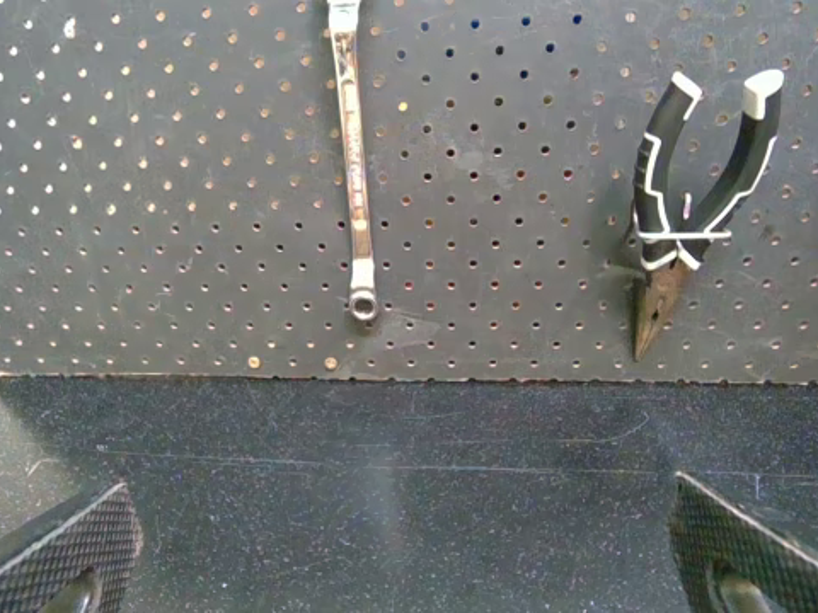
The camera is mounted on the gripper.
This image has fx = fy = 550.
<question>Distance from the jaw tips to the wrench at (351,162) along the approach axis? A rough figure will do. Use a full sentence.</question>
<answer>The along-axis distance from the fingertips to the wrench at (351,162) works out to 24 centimetres.</answer>
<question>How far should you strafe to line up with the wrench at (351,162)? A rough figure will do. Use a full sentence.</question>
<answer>I need to move sideways to line up with the wrench at (351,162), and the move is 4 centimetres to the left.</answer>
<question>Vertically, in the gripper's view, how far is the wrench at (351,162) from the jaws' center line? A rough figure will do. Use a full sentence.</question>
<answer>In tool coordinates, the vertical delta from the gripper's pointing axis to the wrench at (351,162) is 1 centimetre up.</answer>
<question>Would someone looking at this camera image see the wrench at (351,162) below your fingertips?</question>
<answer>No.</answer>
